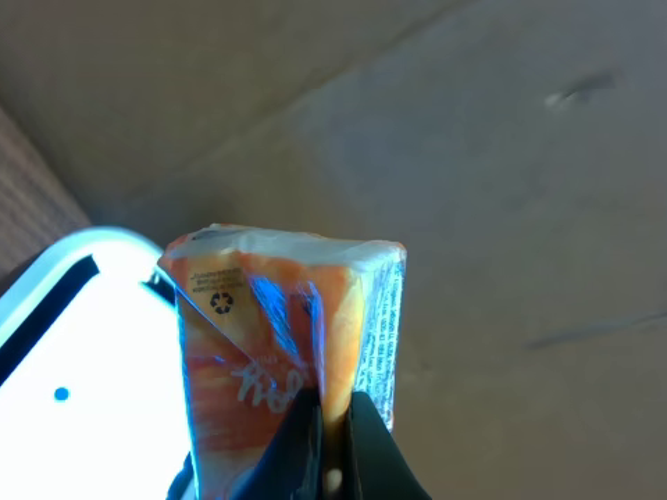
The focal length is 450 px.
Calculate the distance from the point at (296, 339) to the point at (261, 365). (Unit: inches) Roughly 0.5 in.
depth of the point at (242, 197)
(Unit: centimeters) Roughly 21.5 cm.
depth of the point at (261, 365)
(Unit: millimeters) Roughly 100 mm.
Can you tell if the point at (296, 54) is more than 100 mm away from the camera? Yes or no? Yes.
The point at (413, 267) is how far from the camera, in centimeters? Roughly 20.3 cm.
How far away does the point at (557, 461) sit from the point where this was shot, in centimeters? Roughly 22.7 cm.
